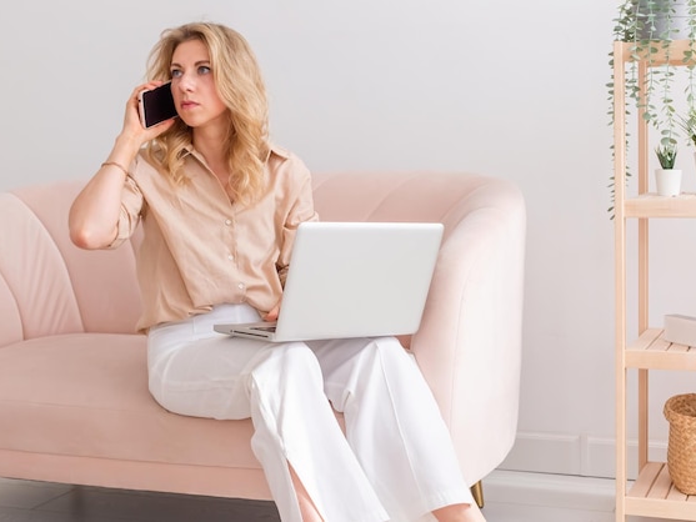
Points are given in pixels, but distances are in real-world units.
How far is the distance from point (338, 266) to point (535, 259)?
46.3 inches

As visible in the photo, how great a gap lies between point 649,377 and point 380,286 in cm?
118

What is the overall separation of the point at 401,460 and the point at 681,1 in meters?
1.15

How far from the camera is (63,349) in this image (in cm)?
266

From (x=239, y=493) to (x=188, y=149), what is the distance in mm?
757

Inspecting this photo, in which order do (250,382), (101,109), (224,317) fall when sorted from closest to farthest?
(250,382) → (224,317) → (101,109)

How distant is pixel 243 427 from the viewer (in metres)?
2.12

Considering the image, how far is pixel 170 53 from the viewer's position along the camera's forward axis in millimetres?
2417

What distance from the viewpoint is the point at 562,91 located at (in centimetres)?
289

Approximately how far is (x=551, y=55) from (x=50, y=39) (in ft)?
5.32

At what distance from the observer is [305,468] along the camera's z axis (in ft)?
6.31

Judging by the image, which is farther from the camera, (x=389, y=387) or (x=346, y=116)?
(x=346, y=116)

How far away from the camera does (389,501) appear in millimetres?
2013

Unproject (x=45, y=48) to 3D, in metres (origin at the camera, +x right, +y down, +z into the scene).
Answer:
(-0.97, -0.68, 3.50)

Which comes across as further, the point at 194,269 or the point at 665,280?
the point at 665,280

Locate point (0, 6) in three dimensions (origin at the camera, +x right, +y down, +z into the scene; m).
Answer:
(-1.14, -0.83, 3.57)

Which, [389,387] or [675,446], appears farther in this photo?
[675,446]

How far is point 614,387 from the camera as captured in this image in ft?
9.65

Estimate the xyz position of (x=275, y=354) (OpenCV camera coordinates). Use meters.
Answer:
(-0.13, 0.17, 2.01)

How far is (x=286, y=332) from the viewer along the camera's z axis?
196cm

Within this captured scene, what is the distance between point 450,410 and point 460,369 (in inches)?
3.4

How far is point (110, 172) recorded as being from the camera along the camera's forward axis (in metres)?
2.27

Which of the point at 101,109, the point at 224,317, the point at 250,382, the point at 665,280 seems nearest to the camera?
the point at 250,382
